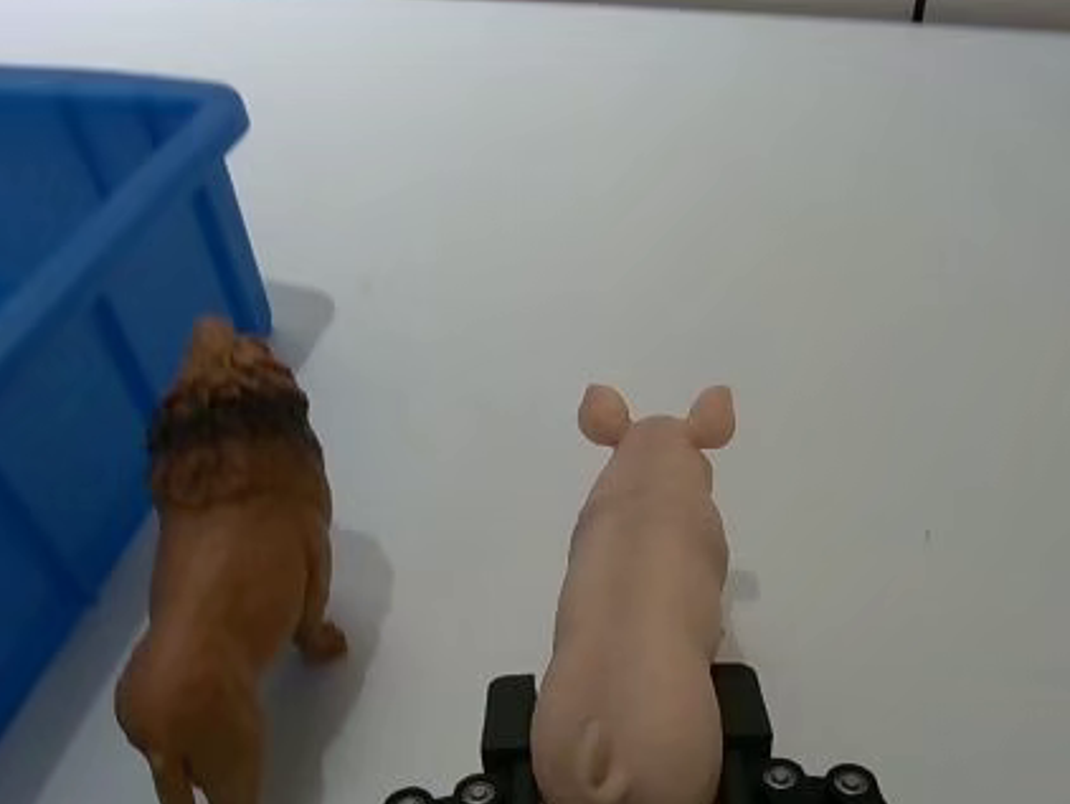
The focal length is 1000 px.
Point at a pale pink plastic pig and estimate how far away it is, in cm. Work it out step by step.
Pixel: (637, 574)
Opposite edges: (553, 636), (720, 643)
Size in the image = √((720 - 553)² + (643 - 636)²) = 167 px
Actual size ≈ 2.7 cm
Depth = focal length × actual size / size in the image = 1000 × 2.7 / 167 = 16.2 cm
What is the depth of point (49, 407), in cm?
21.0
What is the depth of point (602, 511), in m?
0.177
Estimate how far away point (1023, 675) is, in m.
0.216
